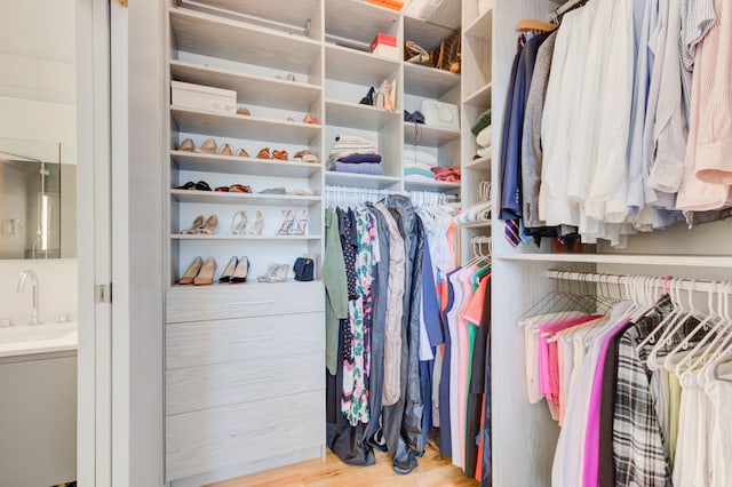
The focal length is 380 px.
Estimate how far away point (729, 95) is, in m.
0.909
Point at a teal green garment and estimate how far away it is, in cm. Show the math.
Pixel: (333, 288)
Edge pixels: (333, 208), (333, 374)
Size in pixels = 374 − 208 = 166 px
True size ≈ 78.9 cm
Depth = focal length × true size / size in pixels = 380 × 78.9 / 166 = 180.6 cm
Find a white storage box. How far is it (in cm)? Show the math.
Pixel: (203, 97)
Edge pixels: (170, 90), (236, 103)
Size in pixels = √((236 − 170)² + (103 − 90)²) = 67 px
True size ≈ 31.2 cm
Depth = focal length × true size / size in pixels = 380 × 31.2 / 67 = 177.0 cm
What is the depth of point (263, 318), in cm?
176.5
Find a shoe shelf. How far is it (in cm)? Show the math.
Pixel: (251, 86)
Edge pixels: (170, 69), (316, 101)
Size in pixels = √((316 − 170)² + (101 − 69)²) = 149 px
True size ≈ 75.1 cm
Depth = focal length × true size / size in pixels = 380 × 75.1 / 149 = 191.5 cm
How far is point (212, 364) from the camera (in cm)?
167.8
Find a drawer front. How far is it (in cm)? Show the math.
Pixel: (243, 301)
Edge pixels: (166, 305), (324, 295)
Size in pixels = √((324 − 166)² + (305 − 295)²) = 158 px
True size ≈ 72.3 cm
Depth = focal length × true size / size in pixels = 380 × 72.3 / 158 = 173.9 cm
